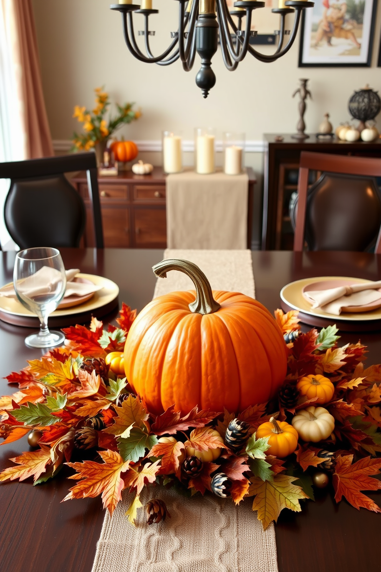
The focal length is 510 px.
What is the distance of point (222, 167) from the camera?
361 cm

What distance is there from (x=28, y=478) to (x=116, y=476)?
0.15 meters

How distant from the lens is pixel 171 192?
325 cm

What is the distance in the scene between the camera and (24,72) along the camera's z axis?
9.62 feet

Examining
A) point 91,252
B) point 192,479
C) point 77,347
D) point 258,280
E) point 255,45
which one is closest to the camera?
point 192,479

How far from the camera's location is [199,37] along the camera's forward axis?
1.06 meters

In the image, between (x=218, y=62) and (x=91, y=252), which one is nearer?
(x=91, y=252)

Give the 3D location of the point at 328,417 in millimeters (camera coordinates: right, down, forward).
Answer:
(183, 174, 680)

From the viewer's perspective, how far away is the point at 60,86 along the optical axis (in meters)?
3.60

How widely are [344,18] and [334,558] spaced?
11.6 feet

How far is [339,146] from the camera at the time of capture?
317 cm

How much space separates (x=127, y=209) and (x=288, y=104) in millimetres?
1349

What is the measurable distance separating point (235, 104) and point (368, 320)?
2.81 metres

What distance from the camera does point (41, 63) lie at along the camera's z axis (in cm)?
355

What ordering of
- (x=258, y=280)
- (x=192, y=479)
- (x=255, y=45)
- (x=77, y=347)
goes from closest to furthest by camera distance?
(x=192, y=479) → (x=77, y=347) → (x=258, y=280) → (x=255, y=45)

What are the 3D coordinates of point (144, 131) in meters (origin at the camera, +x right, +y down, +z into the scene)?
(-0.33, -1.10, 3.66)

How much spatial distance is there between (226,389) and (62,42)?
11.3 feet

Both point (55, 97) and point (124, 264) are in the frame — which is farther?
point (55, 97)

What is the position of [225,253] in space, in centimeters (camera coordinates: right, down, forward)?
(11, -11, 165)

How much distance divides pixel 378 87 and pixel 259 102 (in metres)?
0.80

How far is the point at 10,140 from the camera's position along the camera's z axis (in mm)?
3031

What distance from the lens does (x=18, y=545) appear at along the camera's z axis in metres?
0.58
